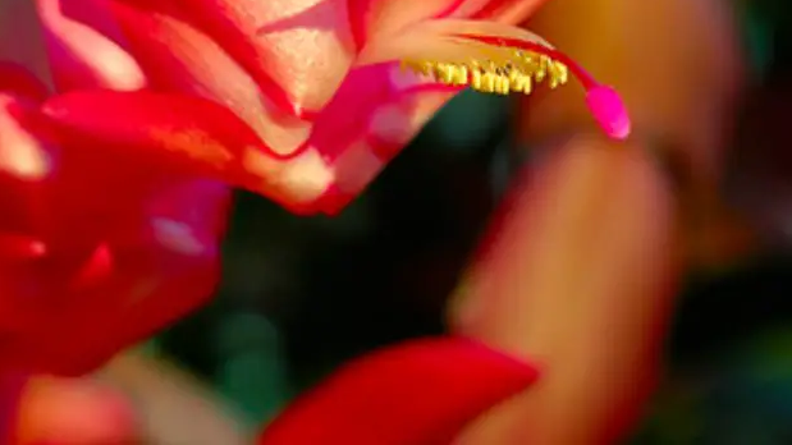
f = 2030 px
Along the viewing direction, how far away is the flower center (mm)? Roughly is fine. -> 169
